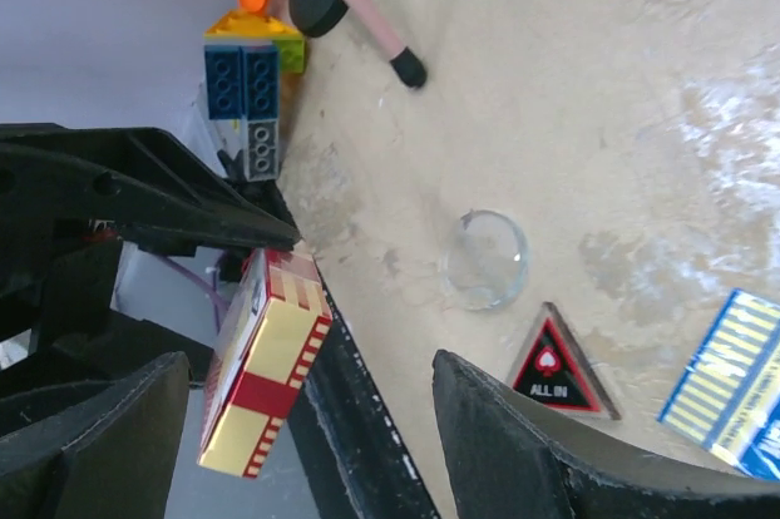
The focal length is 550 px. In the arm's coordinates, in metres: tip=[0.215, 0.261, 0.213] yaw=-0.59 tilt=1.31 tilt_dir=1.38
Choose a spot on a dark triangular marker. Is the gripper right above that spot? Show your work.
Dark triangular marker: pixel (554, 377)
Where the gripper would land: (648, 416)
Offset right in the image: about -0.041 m
Offset up in the image: about 0.022 m
Image right, in the arm's axes = (cos(yaw), sin(yaw)) = (cos(-0.59), sin(-0.59)) = (0.831, -0.556)
Image up, in the arm's axes = (-sin(yaw), cos(yaw)) = (0.556, 0.831)
Move = offset right * image right + offset up * image up = -0.041 * (0.831, -0.556) + 0.022 * (0.556, 0.831) = (-0.022, 0.041) m
New position = tip + move = (0.215, 0.261) + (-0.022, 0.041) = (0.193, 0.302) m
Length of the move = sqrt((-0.022)^2 + 0.041^2) = 0.047 m
Lined up (within 0.02 m)? 0.047 >= 0.02, so no
